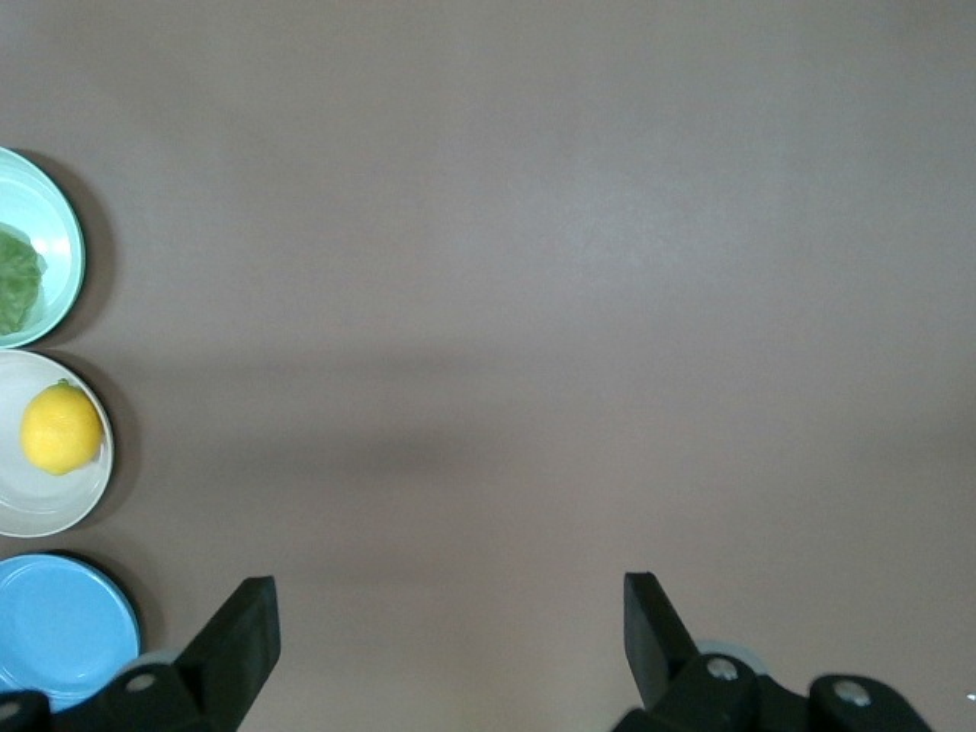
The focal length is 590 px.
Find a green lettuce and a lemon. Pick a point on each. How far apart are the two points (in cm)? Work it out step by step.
Green lettuce: pixel (19, 258), depth ~ 57.8 cm
Lemon: pixel (58, 426), depth ~ 55.9 cm
Difference across the image ~ 17.3 cm
Depth difference = 57.8 - 55.9 = 1.9 cm
Distance = sqrt(difference across the image**2 + depth difference**2) = sqrt(17.3**2 + 1.9**2) = 17.4 cm
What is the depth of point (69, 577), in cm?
62.6
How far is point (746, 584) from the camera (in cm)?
60.5
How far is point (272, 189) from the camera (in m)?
0.57
